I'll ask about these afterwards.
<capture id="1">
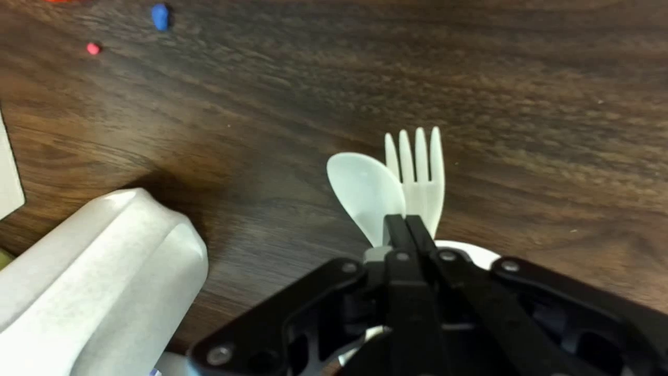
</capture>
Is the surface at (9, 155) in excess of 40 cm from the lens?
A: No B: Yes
A

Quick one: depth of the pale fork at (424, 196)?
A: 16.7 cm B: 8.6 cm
A

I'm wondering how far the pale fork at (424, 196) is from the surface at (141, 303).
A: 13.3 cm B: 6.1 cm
A

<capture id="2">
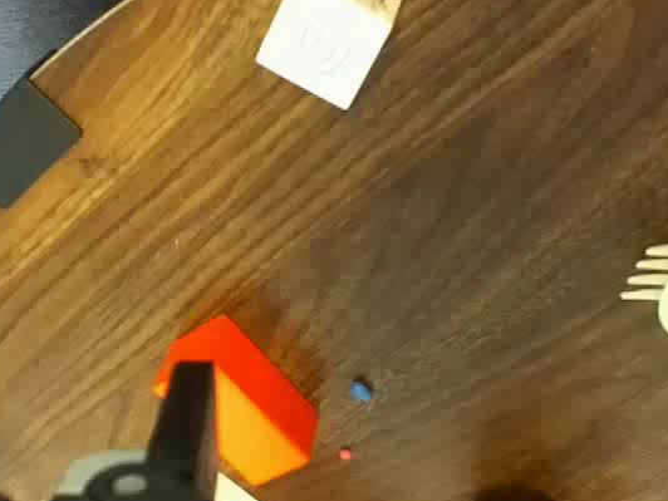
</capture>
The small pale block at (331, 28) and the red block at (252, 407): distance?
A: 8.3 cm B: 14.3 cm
B

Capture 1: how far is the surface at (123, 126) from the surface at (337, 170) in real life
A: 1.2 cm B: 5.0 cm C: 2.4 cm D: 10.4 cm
D

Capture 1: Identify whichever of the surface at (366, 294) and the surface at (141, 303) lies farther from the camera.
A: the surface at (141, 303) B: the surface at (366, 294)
A

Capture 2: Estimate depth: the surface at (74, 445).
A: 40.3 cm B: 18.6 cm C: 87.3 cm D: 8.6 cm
A

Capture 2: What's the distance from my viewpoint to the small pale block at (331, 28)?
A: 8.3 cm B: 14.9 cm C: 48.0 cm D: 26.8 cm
D

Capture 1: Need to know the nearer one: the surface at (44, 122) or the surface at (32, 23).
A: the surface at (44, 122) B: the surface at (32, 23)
B

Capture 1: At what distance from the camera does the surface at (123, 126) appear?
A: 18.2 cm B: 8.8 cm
A

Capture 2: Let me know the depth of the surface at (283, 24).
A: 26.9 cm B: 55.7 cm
A

